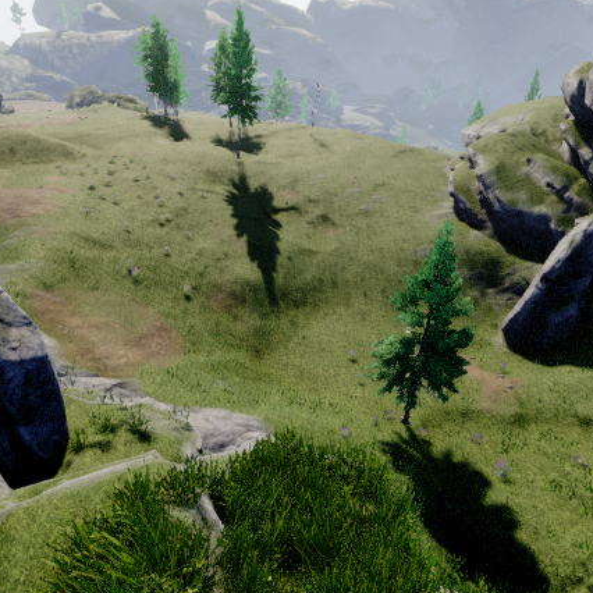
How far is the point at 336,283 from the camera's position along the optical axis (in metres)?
35.8

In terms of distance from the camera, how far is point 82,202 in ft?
112

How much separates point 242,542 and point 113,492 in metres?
2.12

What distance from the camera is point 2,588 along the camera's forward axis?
6.62 metres

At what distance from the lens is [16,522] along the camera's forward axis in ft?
25.6

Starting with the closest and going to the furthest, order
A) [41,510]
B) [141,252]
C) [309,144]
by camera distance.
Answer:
[41,510] → [141,252] → [309,144]

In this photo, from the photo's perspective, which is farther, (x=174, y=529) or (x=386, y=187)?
(x=386, y=187)

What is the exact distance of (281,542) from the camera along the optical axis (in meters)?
7.37

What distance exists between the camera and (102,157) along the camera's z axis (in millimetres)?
45080

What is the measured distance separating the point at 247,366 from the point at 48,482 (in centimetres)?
1730

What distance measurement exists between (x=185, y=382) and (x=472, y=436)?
1440cm

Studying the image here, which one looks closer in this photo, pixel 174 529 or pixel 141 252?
pixel 174 529

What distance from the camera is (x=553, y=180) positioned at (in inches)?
1342

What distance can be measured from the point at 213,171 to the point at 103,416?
120 feet

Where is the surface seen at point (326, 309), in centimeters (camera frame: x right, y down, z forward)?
(232, 83, 3393)

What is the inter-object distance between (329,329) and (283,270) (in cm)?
649

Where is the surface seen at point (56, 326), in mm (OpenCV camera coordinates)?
(-11679, 1324, 22443)

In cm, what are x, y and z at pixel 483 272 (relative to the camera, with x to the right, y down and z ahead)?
(1470, -204, 3435)

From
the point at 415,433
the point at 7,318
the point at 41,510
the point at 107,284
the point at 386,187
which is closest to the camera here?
the point at 41,510

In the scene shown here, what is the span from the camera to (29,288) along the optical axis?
23.2 meters

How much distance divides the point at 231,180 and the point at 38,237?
2201 cm

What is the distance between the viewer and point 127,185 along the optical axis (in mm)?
39823

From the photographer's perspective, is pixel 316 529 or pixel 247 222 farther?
pixel 247 222
